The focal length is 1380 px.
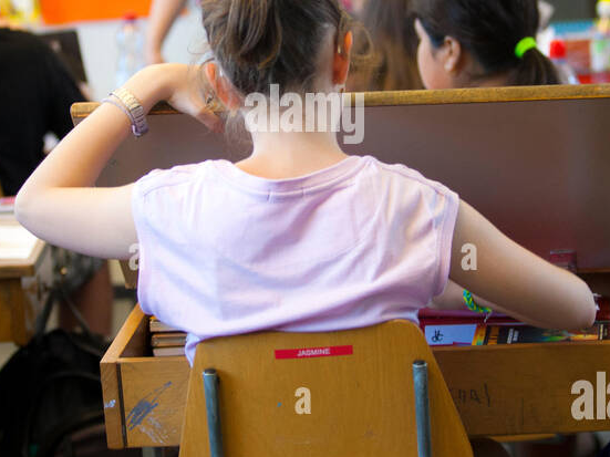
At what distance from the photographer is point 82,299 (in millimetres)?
3474

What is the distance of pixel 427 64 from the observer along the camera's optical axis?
2.41 metres

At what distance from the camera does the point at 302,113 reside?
1.60 m

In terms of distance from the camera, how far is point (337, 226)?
156 cm

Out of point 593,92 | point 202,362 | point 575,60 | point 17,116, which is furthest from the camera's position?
point 575,60

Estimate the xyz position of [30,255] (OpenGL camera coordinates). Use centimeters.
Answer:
(-50, -5, -250)

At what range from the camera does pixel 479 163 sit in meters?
1.88

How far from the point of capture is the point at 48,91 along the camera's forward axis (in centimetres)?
316

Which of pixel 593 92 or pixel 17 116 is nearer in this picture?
pixel 593 92

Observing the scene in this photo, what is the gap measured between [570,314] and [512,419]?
0.20 m

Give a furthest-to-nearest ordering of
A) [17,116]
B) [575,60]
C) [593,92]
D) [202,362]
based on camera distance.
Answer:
[575,60], [17,116], [593,92], [202,362]

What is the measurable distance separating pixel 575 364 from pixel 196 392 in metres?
0.51

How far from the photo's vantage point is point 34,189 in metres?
1.72

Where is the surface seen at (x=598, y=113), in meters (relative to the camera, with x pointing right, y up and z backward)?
(0.38, 0.15, -1.81)

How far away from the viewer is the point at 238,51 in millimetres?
1600

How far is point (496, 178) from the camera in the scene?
1.90 metres

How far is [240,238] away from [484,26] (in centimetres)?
95

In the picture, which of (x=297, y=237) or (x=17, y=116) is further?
(x=17, y=116)

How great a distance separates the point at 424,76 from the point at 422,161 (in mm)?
570

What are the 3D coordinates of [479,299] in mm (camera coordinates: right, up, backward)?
(235, -95, -1868)

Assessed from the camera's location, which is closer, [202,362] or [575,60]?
[202,362]

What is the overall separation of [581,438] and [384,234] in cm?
181

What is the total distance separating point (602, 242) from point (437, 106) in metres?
0.34
